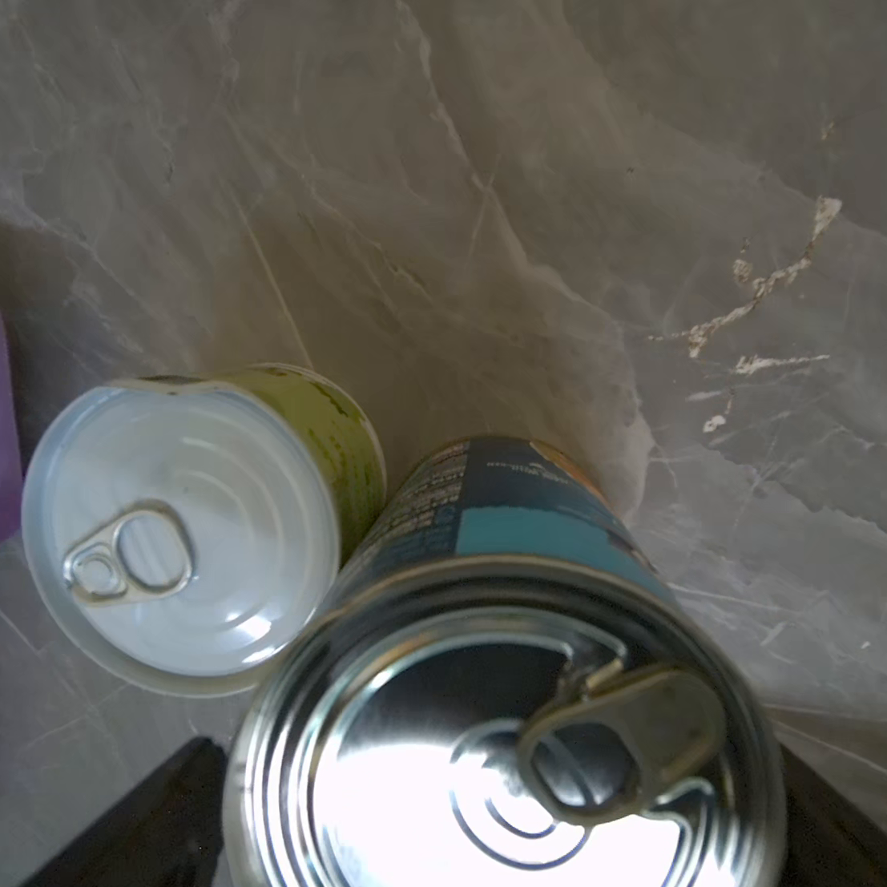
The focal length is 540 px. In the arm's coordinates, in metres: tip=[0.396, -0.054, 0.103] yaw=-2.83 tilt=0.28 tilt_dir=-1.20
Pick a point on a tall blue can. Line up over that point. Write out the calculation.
Tall blue can: pixel (500, 749)
Where the gripper would land: (475, 769)
Error right in the image ≈ 0.004 m
Error up in the image ≈ 0.011 m
Image right, in the arm's axes = (cos(yaw), sin(yaw)) = (cos(-2.83), sin(-2.83)) = (-0.952, -0.307)
Image up, in the arm's axes = (-sin(yaw), cos(yaw)) = (0.307, -0.952)
Move = error right × image right + error up × image up = 0.004 × (-0.952, -0.307) + 0.011 × (0.307, -0.952) = (0.000, -0.012) m
Target = tip + move = (0.396, -0.054) + (0.000, -0.012) = (0.396, -0.066) m
Distance to move = √(0.000² + (-0.012)²) = 0.012 m
Already lined up (within 0.02 m)? 0.012 < 0.02, so yes
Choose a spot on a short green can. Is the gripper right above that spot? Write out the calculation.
Short green can: pixel (179, 533)
Where the gripper would land: (475, 769)
Error right in the image ≈ -0.071 m
Error up in the image ≈ 0.029 m
Image right, in the arm's axes = (cos(yaw), sin(yaw)) = (cos(-2.83), sin(-2.83)) = (-0.952, -0.307)
Image up, in the arm's axes = (-sin(yaw), cos(yaw)) = (0.307, -0.952)
Move = error right × image right + error up × image up = -0.071 × (-0.952, -0.307) + 0.029 × (0.307, -0.952) = (0.076, -0.006) m
Target = tip + move = (0.396, -0.054) + (0.076, -0.006) = (0.472, -0.060) m
Distance to move = √(0.076² + (-0.006)²) = 0.076 m
Lined up (within 0.02 m)? 0.076 ≥ 0.02, so no
